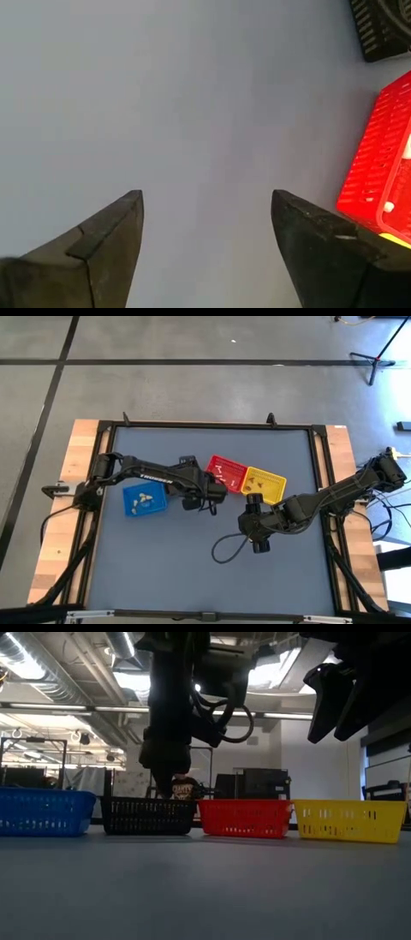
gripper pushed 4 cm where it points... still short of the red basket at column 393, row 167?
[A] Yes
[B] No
A
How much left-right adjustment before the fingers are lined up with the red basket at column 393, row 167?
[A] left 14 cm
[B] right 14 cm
B
